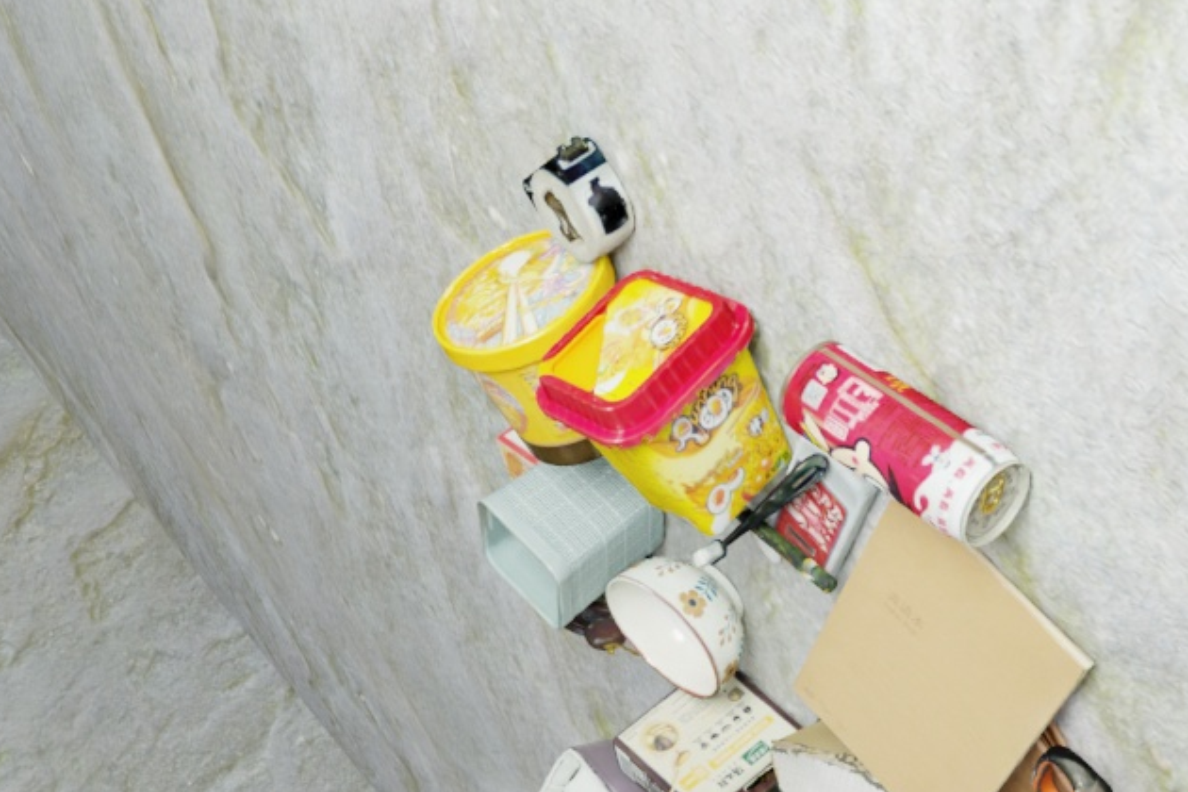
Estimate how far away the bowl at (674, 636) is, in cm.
126.5
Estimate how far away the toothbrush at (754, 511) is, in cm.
105.8
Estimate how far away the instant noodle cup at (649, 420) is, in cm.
102.7
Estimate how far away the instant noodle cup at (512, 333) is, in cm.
110.9
